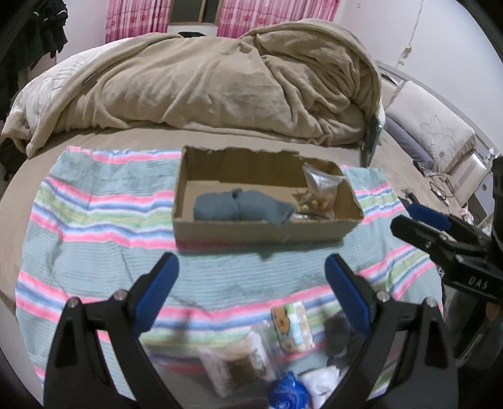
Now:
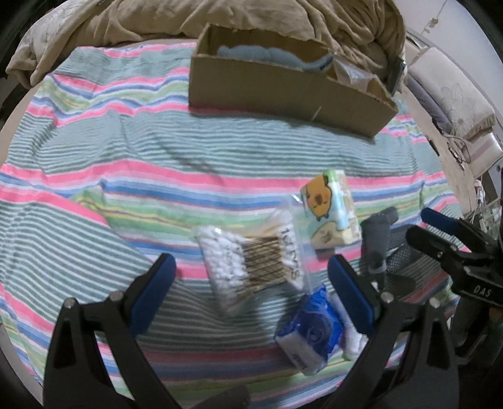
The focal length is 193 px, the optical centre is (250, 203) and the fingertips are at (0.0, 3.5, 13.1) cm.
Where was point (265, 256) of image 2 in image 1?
[241, 367]
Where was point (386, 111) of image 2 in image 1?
[352, 224]
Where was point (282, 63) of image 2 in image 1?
[248, 218]
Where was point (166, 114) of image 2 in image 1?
[158, 253]
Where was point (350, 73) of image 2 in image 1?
[319, 182]
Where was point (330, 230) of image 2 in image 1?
[290, 343]
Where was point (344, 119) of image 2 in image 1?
[311, 238]
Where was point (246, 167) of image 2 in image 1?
[227, 301]
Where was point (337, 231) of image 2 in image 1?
[294, 345]
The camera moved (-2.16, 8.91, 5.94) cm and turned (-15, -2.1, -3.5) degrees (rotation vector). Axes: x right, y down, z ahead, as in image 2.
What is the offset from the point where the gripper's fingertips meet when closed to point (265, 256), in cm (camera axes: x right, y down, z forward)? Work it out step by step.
In image 1: (241, 367)
Lens distortion: too large to triangulate
Depth by eye ≈ 12.6 cm
Right of the camera = (x - centre x) * depth / focal length = (265 - 250) * 12.6 / 193 = 1.0 cm
Down from the camera = (y - centre y) * depth / focal length = (256 - 203) * 12.6 / 193 = 3.5 cm
Offset = (right, down, depth) - fingertips = (1.0, 3.5, 12.6) - (0.0, 3.5, 13.1) = (1.0, 0.0, -0.5) cm
Between the fingers? yes
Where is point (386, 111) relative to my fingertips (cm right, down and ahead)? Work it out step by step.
In image 1: (352, 224)
Lens distortion: too large to triangulate
Depth by eye ≈ 17.5 cm
Right of the camera ≈ 17.0 cm
Down from the camera ≈ -11.4 cm
Offset = (right, down, depth) - fingertips = (17.0, -11.4, 17.5) - (0.0, 3.5, 13.1) = (17.0, -14.9, 4.4) cm
Between the fingers? no
